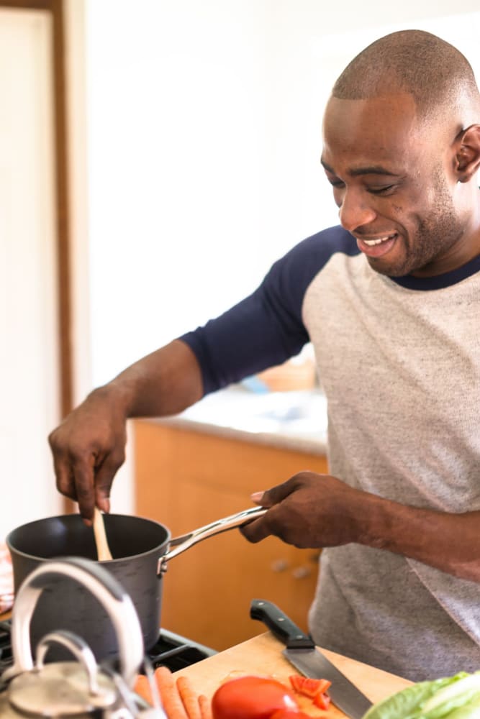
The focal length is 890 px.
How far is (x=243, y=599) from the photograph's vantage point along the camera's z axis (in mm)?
2322

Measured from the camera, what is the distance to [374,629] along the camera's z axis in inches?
48.6

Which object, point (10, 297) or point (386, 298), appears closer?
point (386, 298)

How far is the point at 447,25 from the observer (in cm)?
245

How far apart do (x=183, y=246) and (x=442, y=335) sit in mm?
1749

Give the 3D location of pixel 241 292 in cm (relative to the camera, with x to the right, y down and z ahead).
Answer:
(0, -23, 301)

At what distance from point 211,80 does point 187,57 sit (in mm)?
112

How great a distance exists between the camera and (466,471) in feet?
3.80

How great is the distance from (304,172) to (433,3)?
67 centimetres

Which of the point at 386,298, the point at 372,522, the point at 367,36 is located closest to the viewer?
the point at 372,522

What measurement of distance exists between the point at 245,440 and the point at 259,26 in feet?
4.68

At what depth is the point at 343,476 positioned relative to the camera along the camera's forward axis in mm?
1316

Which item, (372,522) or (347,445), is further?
(347,445)

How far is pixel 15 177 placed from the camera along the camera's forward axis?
107 inches

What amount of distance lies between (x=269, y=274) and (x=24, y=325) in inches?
59.9

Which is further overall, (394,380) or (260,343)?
(260,343)

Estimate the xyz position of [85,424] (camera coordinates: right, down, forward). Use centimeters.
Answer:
(-21, 9, 118)

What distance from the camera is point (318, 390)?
112 inches

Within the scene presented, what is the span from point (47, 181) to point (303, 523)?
2.01 meters

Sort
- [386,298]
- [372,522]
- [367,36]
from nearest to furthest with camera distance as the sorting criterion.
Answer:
[372,522] → [386,298] → [367,36]

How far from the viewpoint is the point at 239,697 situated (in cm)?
80

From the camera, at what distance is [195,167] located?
2.80 m

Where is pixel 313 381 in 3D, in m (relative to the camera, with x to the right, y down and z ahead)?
(0.24, 0.07, 2.87)
